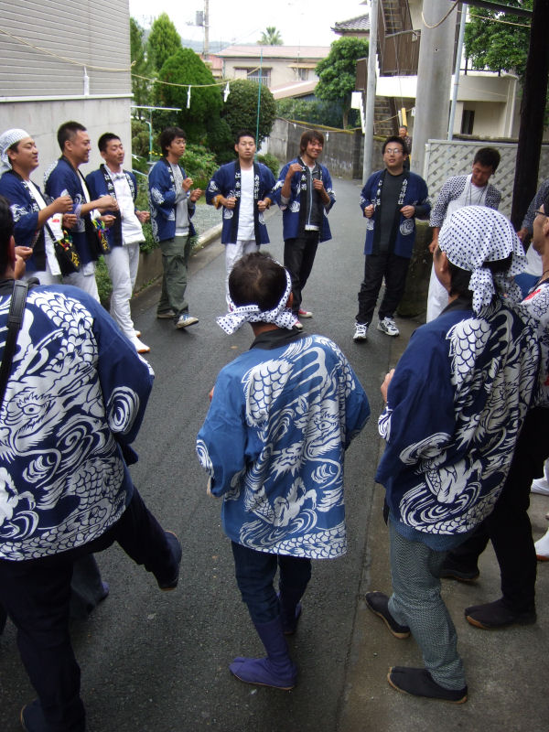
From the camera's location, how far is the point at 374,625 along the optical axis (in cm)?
298

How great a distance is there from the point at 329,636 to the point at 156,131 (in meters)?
16.6

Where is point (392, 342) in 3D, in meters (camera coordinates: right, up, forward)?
(1.17, 0.23, 6.66)

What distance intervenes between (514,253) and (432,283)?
12.7ft

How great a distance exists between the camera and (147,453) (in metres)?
4.41

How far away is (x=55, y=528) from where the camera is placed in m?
2.14

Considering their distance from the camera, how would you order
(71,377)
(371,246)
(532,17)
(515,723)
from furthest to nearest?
(371,246) > (532,17) > (515,723) > (71,377)

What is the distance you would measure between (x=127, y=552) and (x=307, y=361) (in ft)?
3.76

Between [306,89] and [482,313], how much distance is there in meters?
42.0

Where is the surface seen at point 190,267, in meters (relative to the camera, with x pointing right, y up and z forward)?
(-1.18, 1.39, 9.42)

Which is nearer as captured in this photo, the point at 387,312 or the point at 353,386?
the point at 353,386

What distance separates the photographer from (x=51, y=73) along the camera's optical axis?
906 cm

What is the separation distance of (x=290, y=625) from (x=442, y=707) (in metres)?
0.69

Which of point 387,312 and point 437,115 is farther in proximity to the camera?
point 437,115

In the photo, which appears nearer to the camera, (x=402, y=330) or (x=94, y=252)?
(x=94, y=252)

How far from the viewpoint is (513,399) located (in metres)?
2.30

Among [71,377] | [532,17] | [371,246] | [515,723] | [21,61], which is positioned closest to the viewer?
[71,377]

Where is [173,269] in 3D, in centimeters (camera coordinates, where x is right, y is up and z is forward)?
(-103, 98, 678)

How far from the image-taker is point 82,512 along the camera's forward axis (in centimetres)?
223

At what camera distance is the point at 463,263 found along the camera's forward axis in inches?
83.7

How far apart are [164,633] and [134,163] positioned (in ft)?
42.7

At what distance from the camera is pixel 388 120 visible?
24250 millimetres

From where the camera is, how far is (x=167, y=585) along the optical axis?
115 inches
